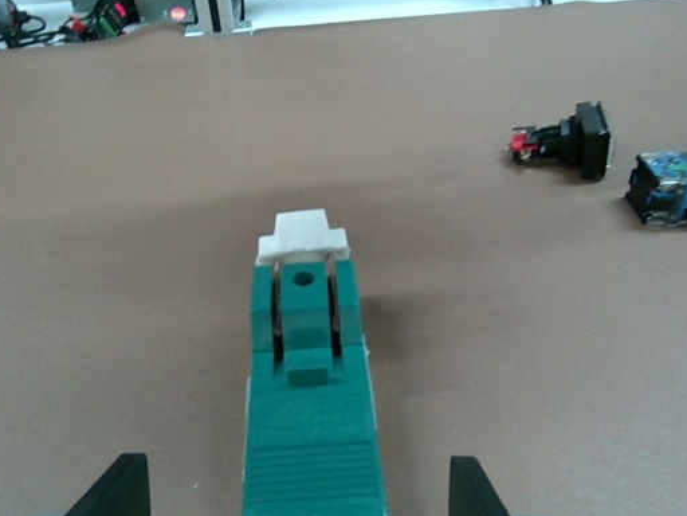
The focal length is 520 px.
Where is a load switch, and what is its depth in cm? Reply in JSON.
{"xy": [307, 417], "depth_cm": 17.5}
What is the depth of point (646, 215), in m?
0.300
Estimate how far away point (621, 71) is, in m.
0.487
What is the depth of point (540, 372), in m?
0.224
